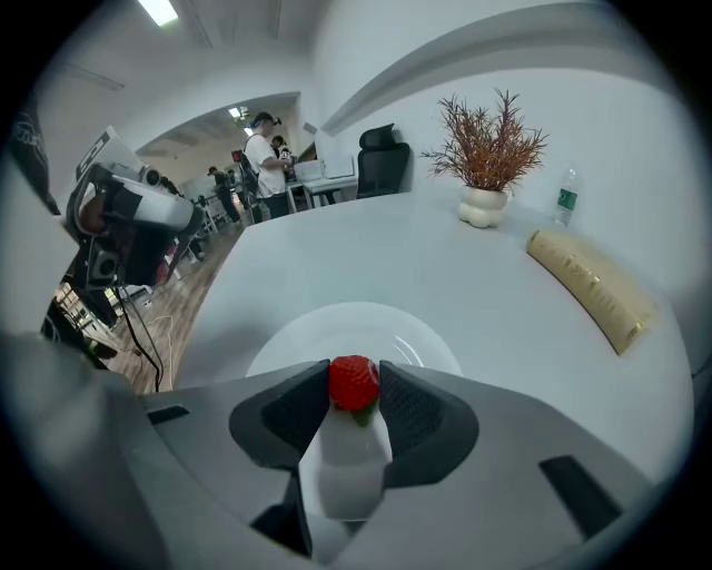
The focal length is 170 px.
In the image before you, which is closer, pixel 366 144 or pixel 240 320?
pixel 240 320

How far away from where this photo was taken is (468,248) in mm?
237

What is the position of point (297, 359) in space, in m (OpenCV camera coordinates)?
(-0.045, 0.059, 0.121)

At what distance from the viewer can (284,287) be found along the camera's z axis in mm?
208

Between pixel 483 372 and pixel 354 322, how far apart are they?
11.0 cm

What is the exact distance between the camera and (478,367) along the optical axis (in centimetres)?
10.2

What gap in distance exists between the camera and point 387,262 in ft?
0.749

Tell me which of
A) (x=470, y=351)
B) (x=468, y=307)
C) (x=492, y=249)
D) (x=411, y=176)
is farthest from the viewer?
(x=411, y=176)

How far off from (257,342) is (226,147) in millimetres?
5469

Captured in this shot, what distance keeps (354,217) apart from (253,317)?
1.107 ft

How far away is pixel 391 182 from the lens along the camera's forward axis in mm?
1029

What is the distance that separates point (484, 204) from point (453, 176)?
0.642 metres

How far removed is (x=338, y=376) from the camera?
0.315 feet

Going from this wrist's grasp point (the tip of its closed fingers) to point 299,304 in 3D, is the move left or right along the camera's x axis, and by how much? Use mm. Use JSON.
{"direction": "left", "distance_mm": 55}

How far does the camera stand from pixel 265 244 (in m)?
0.346

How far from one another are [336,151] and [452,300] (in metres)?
2.536

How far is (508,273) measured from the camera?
18.0 cm

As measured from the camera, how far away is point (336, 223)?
1.277ft

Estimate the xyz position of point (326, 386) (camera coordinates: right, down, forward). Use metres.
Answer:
(-0.018, 0.065, 0.094)

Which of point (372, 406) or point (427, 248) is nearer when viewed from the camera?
point (372, 406)

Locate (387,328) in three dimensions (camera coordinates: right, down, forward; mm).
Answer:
(26, 38, 134)

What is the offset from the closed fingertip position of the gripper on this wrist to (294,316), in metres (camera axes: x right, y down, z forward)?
(-0.056, -0.018, 0.060)

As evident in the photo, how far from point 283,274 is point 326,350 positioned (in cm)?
15.1

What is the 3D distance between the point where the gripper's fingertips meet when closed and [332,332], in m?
0.036

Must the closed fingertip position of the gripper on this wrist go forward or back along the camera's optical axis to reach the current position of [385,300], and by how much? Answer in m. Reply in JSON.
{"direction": "forward", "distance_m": 0.065}

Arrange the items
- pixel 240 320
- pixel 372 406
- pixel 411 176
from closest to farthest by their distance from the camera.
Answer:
1. pixel 372 406
2. pixel 240 320
3. pixel 411 176

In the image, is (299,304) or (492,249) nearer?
(299,304)
